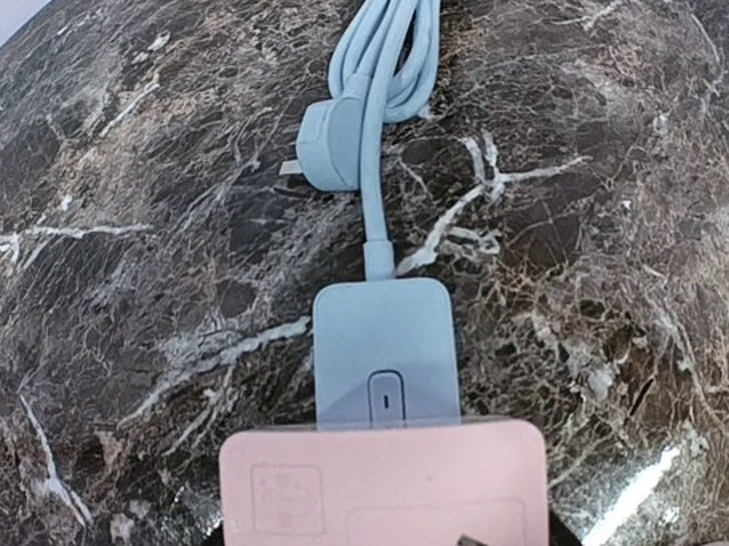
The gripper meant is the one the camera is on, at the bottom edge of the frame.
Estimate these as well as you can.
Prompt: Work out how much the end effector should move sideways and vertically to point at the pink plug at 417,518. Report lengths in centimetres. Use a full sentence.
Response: The end effector points straight at the pink plug at 417,518 after shifting 0.3 centimetres to the right and 2.1 centimetres up.

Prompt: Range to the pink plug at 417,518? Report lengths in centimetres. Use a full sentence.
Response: The image puts the pink plug at 417,518 at a depth of 7.3 centimetres.

